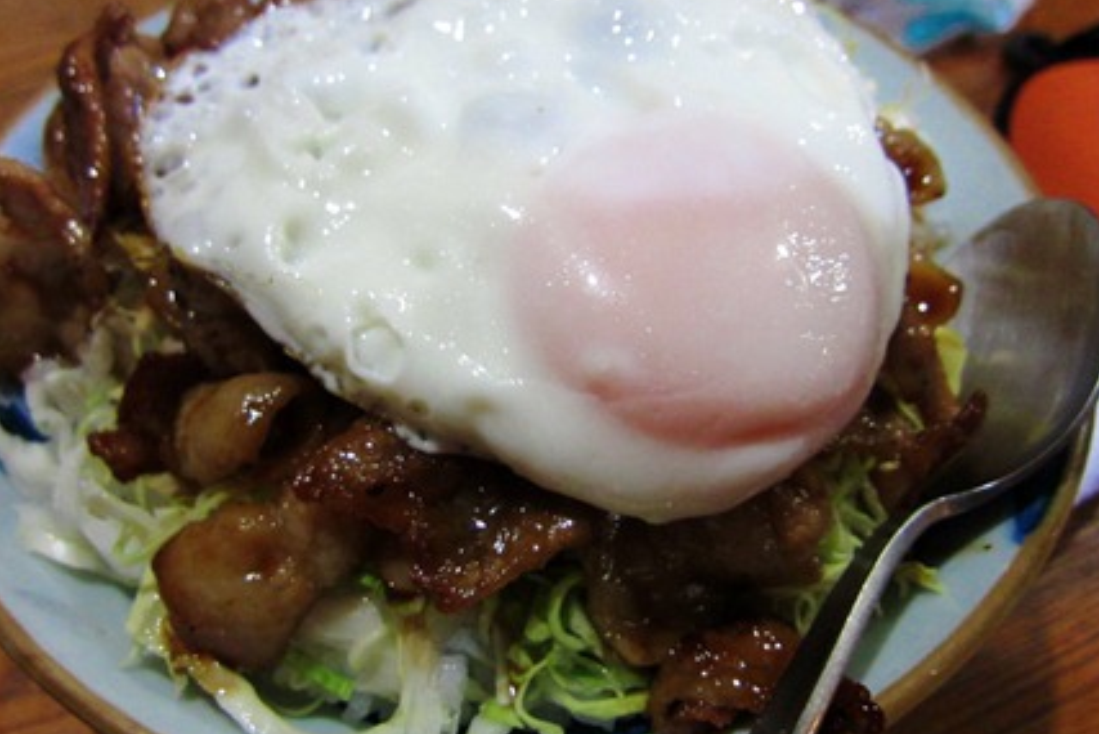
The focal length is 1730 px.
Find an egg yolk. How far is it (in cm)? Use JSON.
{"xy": [701, 284], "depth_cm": 20.5}
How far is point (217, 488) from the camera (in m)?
0.227
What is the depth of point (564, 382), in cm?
20.3
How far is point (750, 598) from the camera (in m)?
0.219
